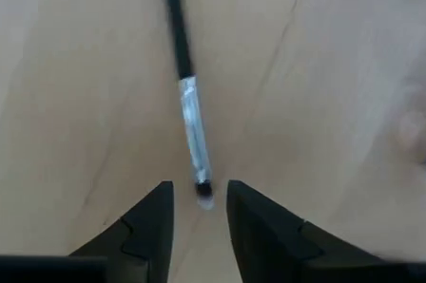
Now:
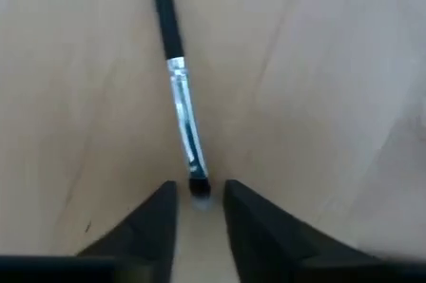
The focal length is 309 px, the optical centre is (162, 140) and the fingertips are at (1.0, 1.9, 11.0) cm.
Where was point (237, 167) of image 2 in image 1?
[237, 172]
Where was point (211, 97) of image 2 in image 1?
[217, 110]
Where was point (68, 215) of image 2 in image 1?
[86, 216]
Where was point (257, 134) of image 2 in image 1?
[255, 144]
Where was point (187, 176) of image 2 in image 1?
[193, 180]
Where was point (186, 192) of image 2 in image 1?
[191, 193]
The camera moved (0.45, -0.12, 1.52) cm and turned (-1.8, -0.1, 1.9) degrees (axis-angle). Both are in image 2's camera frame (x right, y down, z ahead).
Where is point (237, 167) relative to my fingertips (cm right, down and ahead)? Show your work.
Same point in image 1: (237, 172)
Lens distortion: small
Corrected for the turn = (237, 172) rotated by (1.8, 0.1, -1.9) degrees = (238, 160)
Parallax in y = 160 - 167 = -7 px, too small to triangulate
Depth ~ 10.4 cm
Right of the camera = (x - centre x) * depth / focal length = (237 - 162) * 10.4 / 309 = 2.5 cm
Down from the camera = (y - centre y) * depth / focal length = (167 - 140) * 10.4 / 309 = 0.9 cm
Offset = (right, down, depth) - fingertips = (2.5, 0.9, 10.4) - (1.0, 1.9, 11.0) = (1.5, -1.0, -0.6) cm
Is that point where the fingertips would close? maybe
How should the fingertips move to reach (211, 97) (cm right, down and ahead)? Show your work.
Same point in image 1: (217, 110)
Lens distortion: small
Corrected for the turn = (217, 110) rotated by (1.8, 0.1, -1.9) degrees = (217, 98)
Parallax in x = 217 - 211 = 6 px, too small to triangulate
Depth ~ 10.1 cm
Right of the camera = (x - centre x) * depth / focal length = (211 - 162) * 10.1 / 309 = 1.6 cm
Down from the camera = (y - centre y) * depth / focal length = (97 - 140) * 10.1 / 309 = -1.4 cm
Offset = (right, down, depth) - fingertips = (1.6, -1.4, 10.1) - (1.0, 1.9, 11.0) = (0.6, -3.3, -0.9) cm
Is that point where the fingertips would close? no
